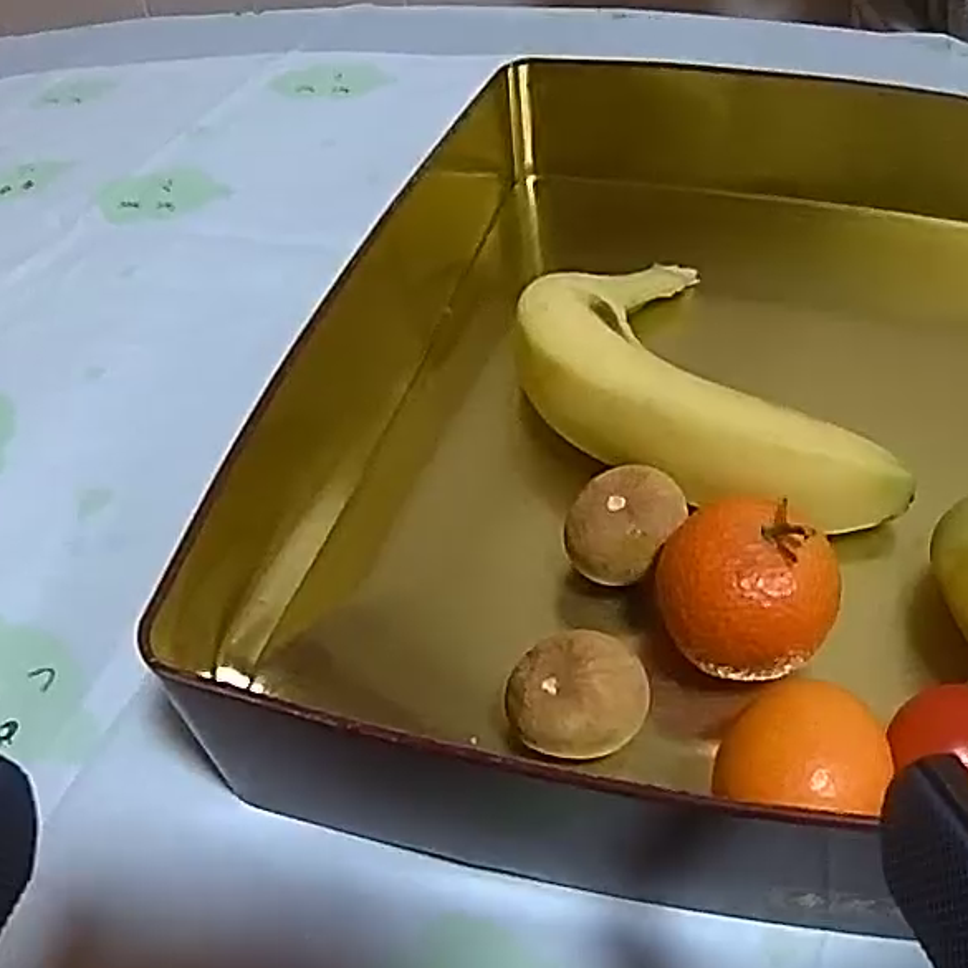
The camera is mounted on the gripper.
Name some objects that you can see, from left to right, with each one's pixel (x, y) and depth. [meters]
- small brown round fruit: [575, 695], 0.195 m
- yellow banana: [581, 364], 0.252 m
- small brown round fruit: [616, 528], 0.222 m
- small orange fruit: [747, 589], 0.198 m
- small orange fruit: [801, 742], 0.175 m

